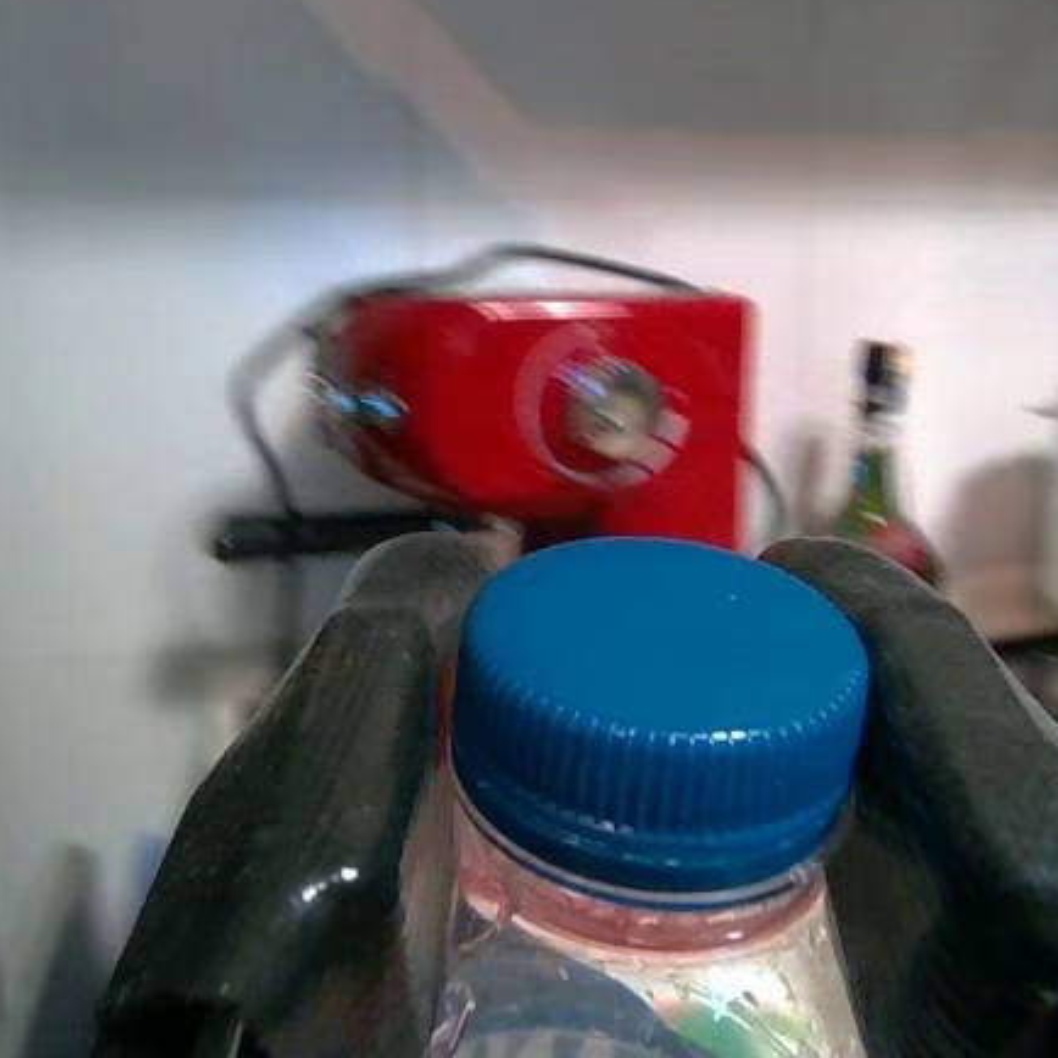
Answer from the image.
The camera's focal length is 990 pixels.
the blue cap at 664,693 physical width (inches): 1.1
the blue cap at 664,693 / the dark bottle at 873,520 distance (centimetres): 61.7
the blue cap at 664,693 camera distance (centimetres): 6.5
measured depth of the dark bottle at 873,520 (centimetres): 64.7
